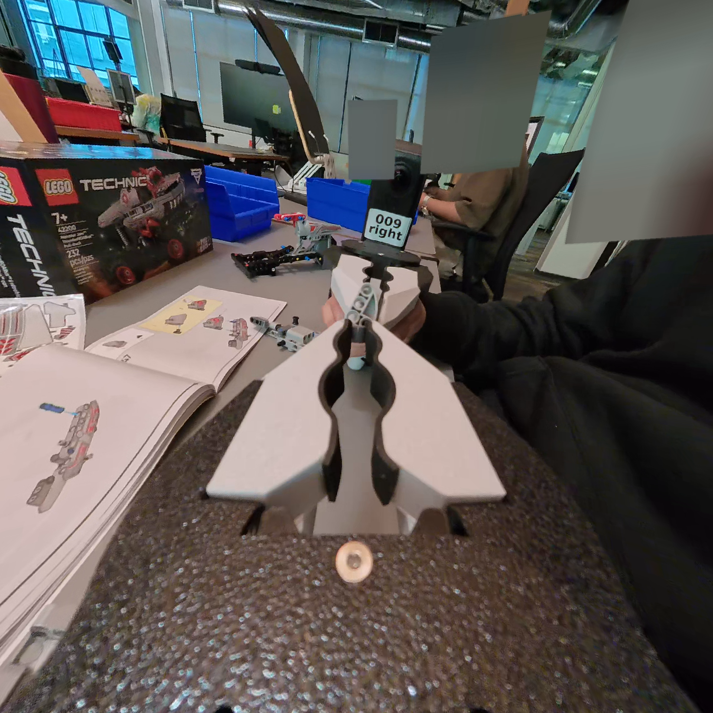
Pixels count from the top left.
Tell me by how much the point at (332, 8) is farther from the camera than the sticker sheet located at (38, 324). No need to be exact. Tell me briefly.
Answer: The point at (332, 8) is farther by 15 ft.
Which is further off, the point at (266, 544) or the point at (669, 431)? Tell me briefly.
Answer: It's the point at (669, 431).
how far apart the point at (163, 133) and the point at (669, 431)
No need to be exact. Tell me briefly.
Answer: Straight line: 17 ft.
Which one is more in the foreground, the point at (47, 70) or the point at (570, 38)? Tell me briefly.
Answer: the point at (570, 38)
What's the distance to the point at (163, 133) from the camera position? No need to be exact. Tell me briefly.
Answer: Depth: 12 ft.
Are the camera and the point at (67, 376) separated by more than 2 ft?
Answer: No
